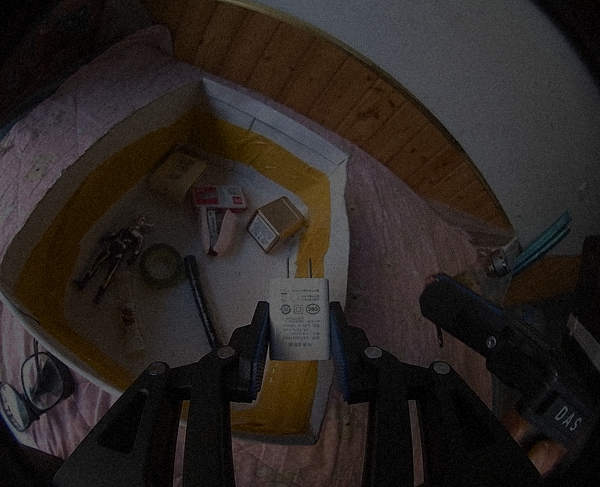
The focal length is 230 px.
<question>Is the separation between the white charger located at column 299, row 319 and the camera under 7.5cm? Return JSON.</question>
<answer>{"value": false}</answer>
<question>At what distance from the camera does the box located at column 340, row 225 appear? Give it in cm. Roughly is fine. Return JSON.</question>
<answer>{"value_cm": 22}</answer>
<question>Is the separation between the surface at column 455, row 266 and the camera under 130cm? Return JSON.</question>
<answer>{"value": true}</answer>
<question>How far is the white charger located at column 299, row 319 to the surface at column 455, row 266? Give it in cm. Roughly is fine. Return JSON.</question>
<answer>{"value_cm": 70}</answer>
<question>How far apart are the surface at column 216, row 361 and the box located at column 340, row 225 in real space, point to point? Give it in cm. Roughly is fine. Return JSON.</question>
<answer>{"value_cm": 17}</answer>
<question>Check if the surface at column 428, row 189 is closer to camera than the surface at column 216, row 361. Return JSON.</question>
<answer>{"value": false}</answer>
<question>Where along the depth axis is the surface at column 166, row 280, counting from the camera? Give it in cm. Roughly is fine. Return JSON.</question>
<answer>{"value_cm": 21}</answer>
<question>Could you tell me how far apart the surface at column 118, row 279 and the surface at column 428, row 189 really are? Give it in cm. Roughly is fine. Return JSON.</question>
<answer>{"value_cm": 81}</answer>
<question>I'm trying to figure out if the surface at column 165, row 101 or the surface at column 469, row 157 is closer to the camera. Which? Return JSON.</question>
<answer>{"value": "surface at column 165, row 101"}</answer>
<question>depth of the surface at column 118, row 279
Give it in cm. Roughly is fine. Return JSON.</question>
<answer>{"value_cm": 18}</answer>
